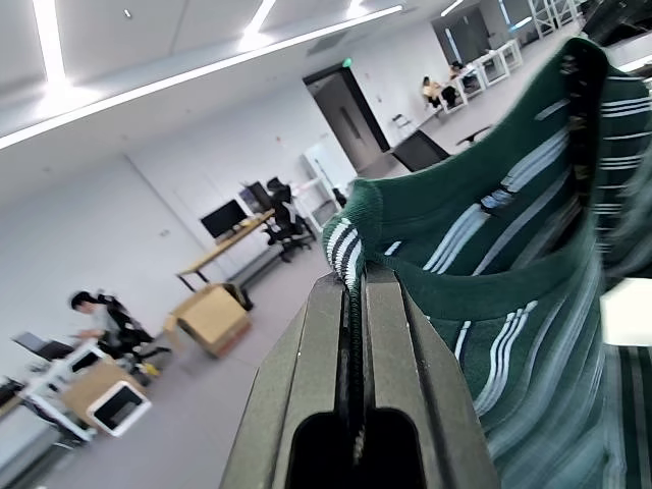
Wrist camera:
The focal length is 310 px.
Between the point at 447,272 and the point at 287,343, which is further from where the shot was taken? The point at 447,272 is the farther one.
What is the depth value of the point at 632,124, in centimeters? I'd say 16.6 cm.
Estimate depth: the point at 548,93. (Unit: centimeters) Its depth is about 14.5 cm.
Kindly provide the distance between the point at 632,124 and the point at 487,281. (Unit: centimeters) My estimate is 12.5 cm.
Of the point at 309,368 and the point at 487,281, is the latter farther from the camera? Yes
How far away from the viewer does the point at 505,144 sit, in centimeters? 13.7 cm, roughly.
